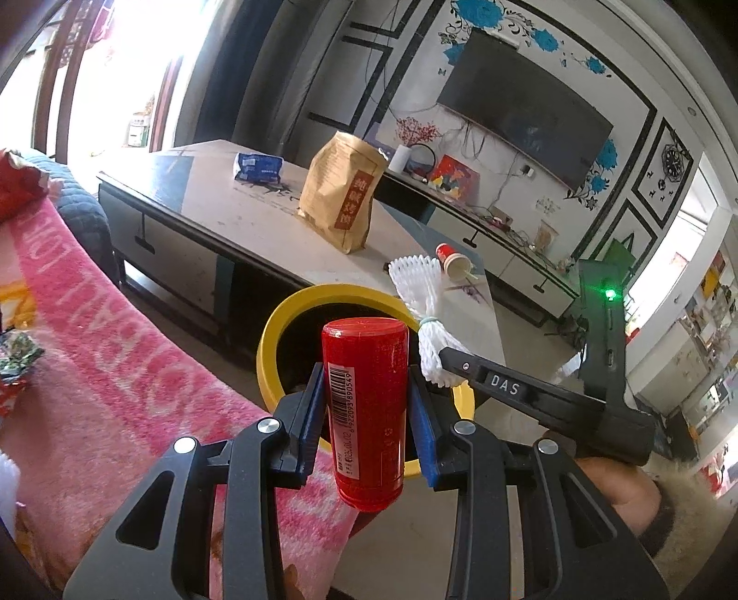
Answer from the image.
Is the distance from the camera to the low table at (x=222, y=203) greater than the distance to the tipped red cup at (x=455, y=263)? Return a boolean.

false

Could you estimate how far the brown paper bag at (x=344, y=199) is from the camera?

23.4 inches

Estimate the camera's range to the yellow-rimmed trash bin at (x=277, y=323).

12.2 inches

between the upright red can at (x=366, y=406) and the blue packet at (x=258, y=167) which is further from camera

the blue packet

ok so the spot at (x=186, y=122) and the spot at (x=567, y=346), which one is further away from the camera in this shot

the spot at (x=567, y=346)

